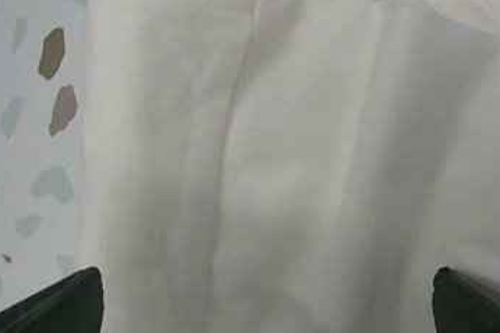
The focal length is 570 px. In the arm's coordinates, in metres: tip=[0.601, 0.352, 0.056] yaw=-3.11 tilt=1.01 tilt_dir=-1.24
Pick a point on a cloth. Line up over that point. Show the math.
Cloth: at (378, 96)
Going straight down, the gripper lands at: (313, 277)
Error right in the picture ~ 0.023 m
Error up in the picture ~ 0.053 m
Picture right, in the arm's axes = (cos(yaw), sin(yaw)) = (cos(-3.11), sin(-3.11)) = (-1.000, -0.032)
Picture up, in the arm's axes = (-sin(yaw), cos(yaw)) = (0.032, -1.000)
Move = error right * picture right + error up * picture up = 0.023 * (-1.000, -0.032) + 0.053 * (0.032, -1.000) = (-0.021, -0.054) m
Goal = tip + move = (0.601, 0.352) + (-0.021, -0.054) = (0.580, 0.298) m
Distance to move = sqrt((-0.021)**2 + (-0.054)**2) = 0.058 m
Lined up before the move (within 0.02 m)? 0.058 >= 0.02, so no
